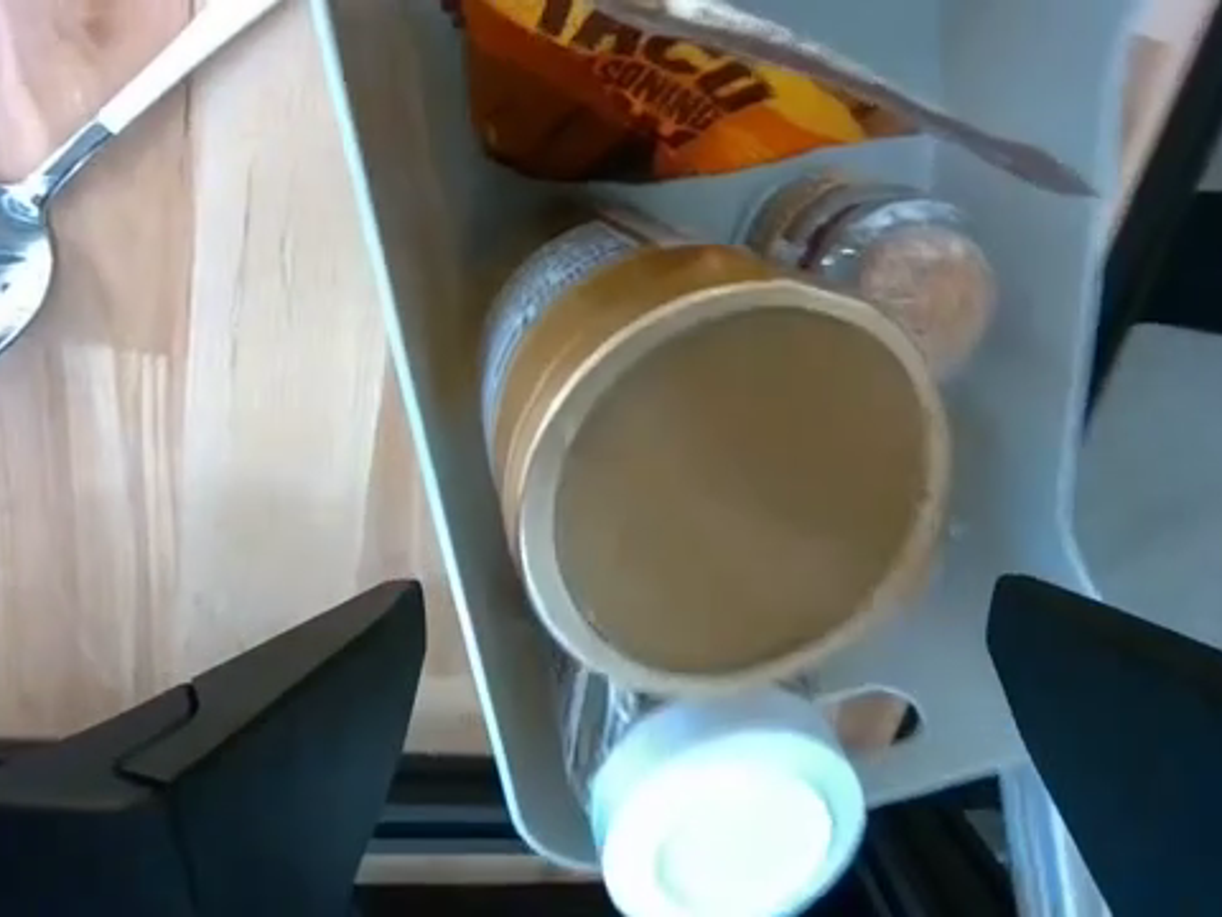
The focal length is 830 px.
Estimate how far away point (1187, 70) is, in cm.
21.3
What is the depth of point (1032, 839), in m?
0.224
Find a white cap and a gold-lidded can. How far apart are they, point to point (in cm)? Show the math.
White cap: at (724, 813), depth ≈ 12.9 cm
Gold-lidded can: at (724, 485), depth ≈ 11.7 cm
Gap in the image plane ≈ 5.2 cm
Depth gap = 12.9 - 11.7 = 1.2 cm
Straight-line distance = √(gap in the image plane² + depth gap²) = √(5.2² + 1.2²) = 5.3 cm
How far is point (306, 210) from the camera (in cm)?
18.3
